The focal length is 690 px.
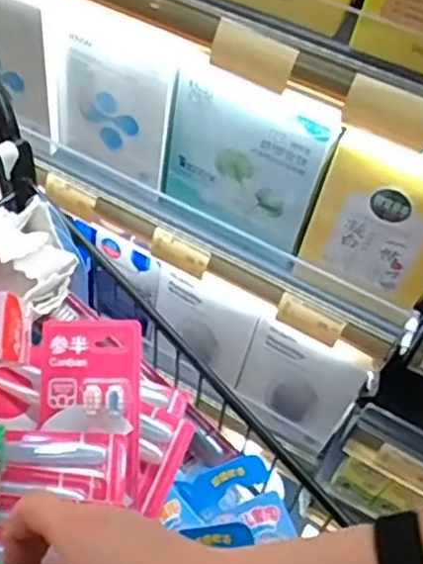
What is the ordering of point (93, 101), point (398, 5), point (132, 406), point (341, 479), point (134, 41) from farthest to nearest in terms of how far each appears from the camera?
point (341, 479)
point (93, 101)
point (134, 41)
point (132, 406)
point (398, 5)

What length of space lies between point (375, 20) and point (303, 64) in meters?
0.058

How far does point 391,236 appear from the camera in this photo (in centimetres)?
61.5

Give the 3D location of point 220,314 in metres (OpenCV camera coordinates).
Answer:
(0.009, 0.037, 0.814)

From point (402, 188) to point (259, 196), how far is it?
0.140 meters

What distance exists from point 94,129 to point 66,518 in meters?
0.460

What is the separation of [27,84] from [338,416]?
52.9 cm

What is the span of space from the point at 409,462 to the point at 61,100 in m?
0.549

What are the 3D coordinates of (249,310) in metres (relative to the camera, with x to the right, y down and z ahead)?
(0.040, 0.031, 0.780)

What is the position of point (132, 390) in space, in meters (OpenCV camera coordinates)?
(-0.060, 0.081, 0.518)

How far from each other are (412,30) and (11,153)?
1.080ft

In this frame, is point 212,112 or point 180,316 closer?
point 212,112

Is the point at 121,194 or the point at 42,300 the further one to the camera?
the point at 121,194

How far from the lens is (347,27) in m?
0.493

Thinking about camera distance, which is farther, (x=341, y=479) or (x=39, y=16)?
(x=341, y=479)

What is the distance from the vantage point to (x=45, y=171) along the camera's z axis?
2.514 feet

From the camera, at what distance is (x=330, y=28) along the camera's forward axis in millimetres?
502

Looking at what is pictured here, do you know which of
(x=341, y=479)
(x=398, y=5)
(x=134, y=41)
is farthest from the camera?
(x=341, y=479)

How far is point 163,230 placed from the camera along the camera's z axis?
73.1cm

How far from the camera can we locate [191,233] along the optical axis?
73.7 centimetres

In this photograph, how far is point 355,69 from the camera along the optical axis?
0.503 metres

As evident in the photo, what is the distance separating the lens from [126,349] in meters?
0.524

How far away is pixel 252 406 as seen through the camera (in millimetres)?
910
